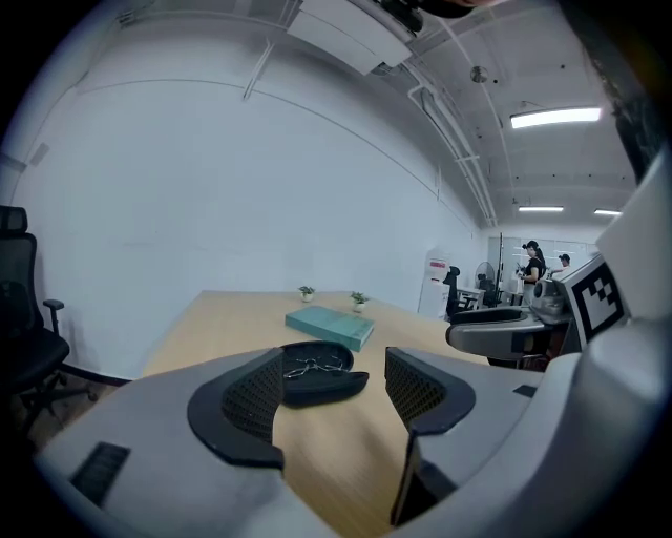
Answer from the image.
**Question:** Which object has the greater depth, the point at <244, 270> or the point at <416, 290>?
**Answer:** The point at <416, 290>

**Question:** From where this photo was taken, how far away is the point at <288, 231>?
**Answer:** 0.98 m

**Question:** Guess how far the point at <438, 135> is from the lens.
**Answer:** 2.13 m

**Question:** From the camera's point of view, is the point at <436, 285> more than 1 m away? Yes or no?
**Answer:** Yes

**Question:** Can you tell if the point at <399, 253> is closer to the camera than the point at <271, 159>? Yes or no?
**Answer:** No

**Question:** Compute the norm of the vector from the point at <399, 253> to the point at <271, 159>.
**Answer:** 1.45 m

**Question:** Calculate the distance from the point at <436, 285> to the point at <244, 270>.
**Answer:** 2.13 m

